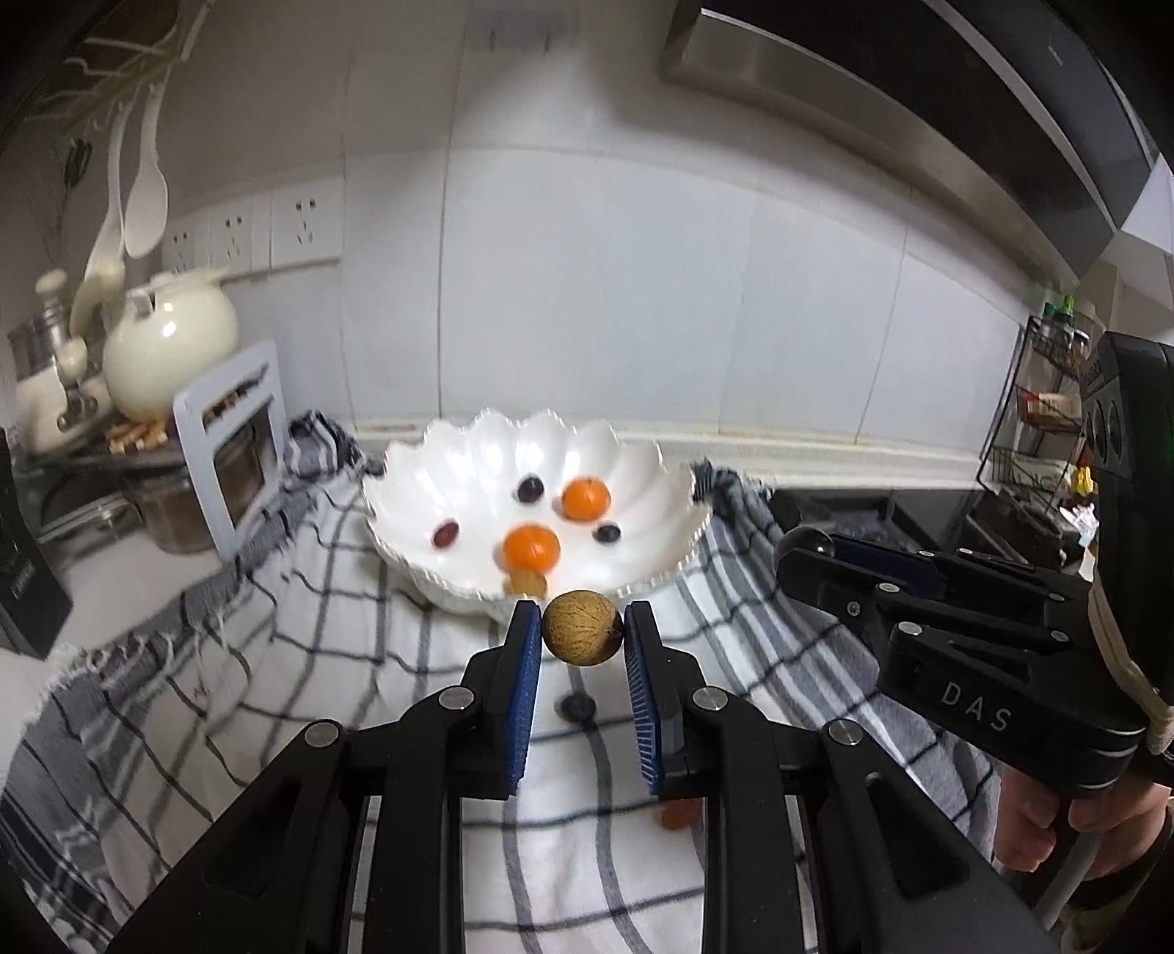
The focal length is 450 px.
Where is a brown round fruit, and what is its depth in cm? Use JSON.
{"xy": [580, 621], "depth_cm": 11.5}
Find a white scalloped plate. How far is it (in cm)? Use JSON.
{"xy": [462, 475], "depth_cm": 43.7}
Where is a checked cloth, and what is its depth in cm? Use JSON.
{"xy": [323, 634], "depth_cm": 28.5}
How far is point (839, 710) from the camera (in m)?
0.255
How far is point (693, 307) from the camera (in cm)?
46.3
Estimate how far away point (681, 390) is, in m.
0.518
